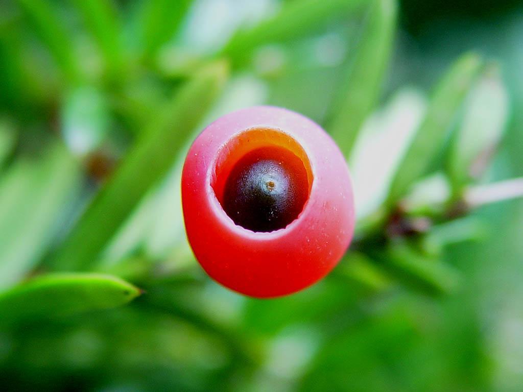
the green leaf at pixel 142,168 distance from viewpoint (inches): 2.1
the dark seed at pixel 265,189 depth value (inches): 1.7
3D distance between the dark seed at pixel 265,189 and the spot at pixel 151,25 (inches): 1.3
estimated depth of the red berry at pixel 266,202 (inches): 1.7
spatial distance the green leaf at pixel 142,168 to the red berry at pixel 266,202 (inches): 0.5
